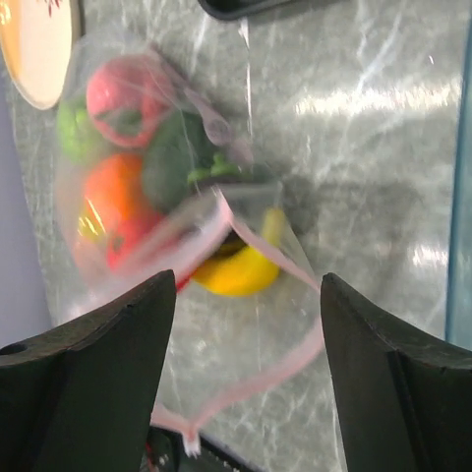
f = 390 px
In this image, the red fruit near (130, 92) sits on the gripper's left.
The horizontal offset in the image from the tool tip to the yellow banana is 0.8 centimetres left.
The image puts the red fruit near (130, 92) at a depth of 30.7 centimetres.
